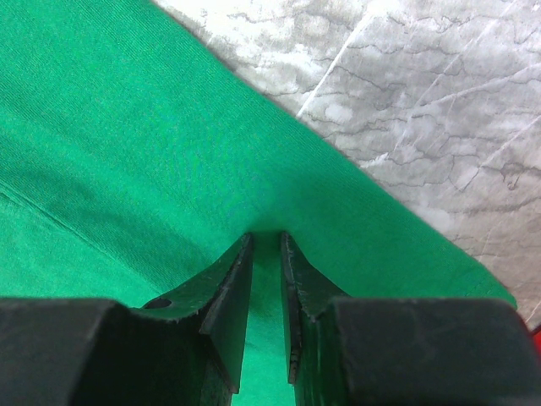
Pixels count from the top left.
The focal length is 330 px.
- Estimate the distance between the camera and point (x=240, y=194). (Unit: centimetres) Number only.
= 14.1
- Ranking point (x=155, y=307) and point (x=381, y=57) by distance from the camera, which comes out farther?
= point (x=381, y=57)
- how far between point (x=240, y=194) and point (x=500, y=43)
(Unit: centimetres) Number only.
= 10.9
- Determine whether point (x=202, y=145) is positioned at a distance of less than 9 cm from the camera. (Y/N)
= N
